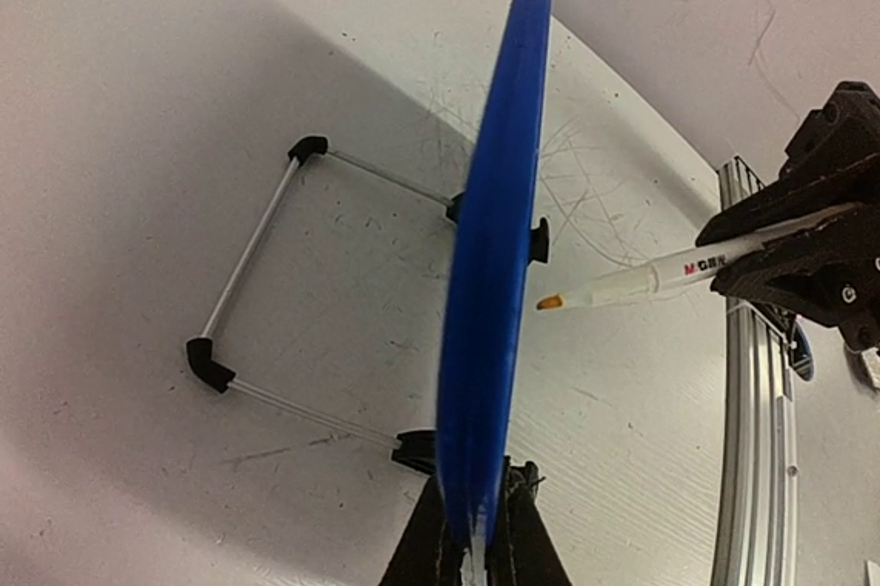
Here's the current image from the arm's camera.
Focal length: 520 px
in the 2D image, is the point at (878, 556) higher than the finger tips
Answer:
Nope
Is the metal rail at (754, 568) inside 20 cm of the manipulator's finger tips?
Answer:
Nope
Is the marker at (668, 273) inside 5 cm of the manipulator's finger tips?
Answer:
Nope
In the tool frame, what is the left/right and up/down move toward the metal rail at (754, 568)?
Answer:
Right by 20.4 cm, down by 27.0 cm
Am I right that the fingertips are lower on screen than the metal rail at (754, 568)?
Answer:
Nope
